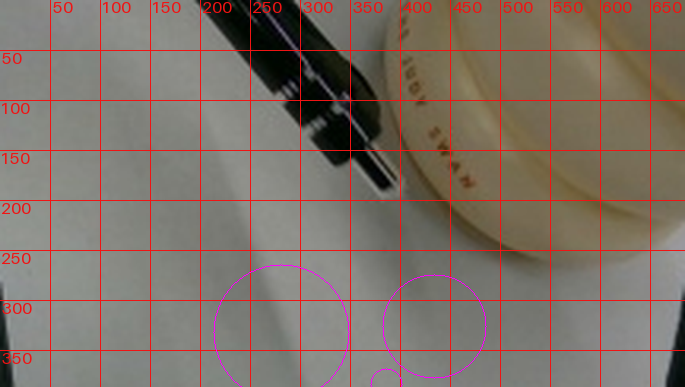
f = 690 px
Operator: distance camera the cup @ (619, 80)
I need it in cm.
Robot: The depth at the cup @ (619, 80) is 14.1 centimetres.
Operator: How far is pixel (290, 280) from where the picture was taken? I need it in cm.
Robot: By my estimate, pixel (290, 280) is 16.4 centimetres from the camera.
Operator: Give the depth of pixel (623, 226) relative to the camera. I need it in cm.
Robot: The camera sees pixel (623, 226) at a depth of 17.7 centimetres.
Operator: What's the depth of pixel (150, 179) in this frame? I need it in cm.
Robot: The distance between the lens and pixel (150, 179) is 15.8 centimetres.
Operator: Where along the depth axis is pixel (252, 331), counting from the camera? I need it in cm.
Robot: The estimated depth of pixel (252, 331) from the camera is 15.4 centimetres.
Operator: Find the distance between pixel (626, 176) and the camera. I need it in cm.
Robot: Pixel (626, 176) sits 15.3 centimetres from the camera.
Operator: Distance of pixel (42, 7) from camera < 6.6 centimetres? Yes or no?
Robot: no
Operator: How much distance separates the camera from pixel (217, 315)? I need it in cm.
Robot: From the viewpoint of this photo, pixel (217, 315) is 15.2 centimetres away.
